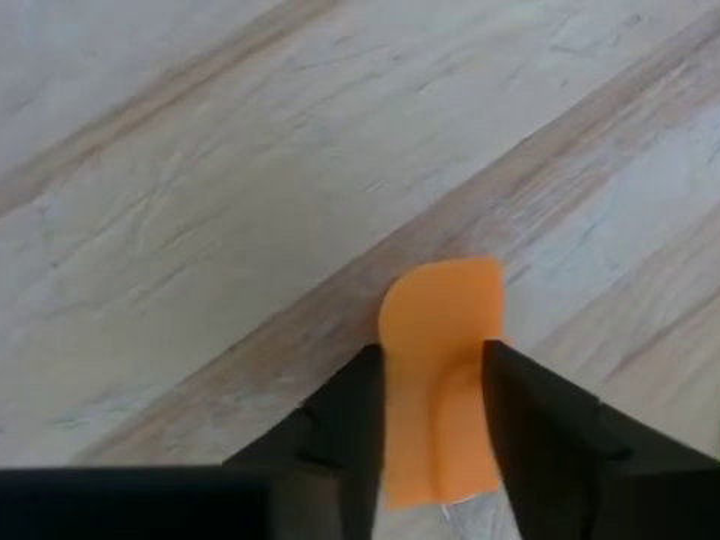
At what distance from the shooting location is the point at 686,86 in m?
0.09

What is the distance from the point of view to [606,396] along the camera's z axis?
0.10m

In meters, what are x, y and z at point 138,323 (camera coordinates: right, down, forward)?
(-0.034, 0.008, 0.076)

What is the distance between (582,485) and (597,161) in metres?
0.06

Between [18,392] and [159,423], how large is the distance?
0.068 feet

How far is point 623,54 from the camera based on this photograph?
85 mm

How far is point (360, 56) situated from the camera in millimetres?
74

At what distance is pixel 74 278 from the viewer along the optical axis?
72 millimetres

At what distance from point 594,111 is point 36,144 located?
0.291 ft

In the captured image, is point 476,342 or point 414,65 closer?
point 414,65

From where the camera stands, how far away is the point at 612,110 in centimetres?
8.7

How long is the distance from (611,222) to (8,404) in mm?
107

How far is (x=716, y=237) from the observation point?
4.01 inches

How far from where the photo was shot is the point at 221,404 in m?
0.08

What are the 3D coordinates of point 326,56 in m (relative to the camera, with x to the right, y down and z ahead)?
(-0.005, -0.032, 0.073)

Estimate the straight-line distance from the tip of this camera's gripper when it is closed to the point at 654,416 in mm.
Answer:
56

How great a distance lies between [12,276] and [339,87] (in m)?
0.05

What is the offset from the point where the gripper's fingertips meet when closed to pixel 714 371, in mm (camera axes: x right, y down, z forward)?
(70, 4, 2)

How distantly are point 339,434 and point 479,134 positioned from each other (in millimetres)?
52

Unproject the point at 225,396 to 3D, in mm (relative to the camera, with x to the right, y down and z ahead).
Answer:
(-23, 21, 83)

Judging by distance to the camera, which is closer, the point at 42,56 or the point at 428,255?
the point at 42,56

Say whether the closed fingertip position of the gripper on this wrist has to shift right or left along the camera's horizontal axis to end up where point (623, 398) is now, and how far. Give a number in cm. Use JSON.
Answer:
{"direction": "right", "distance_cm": 4.4}

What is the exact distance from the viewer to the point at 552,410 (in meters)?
0.07
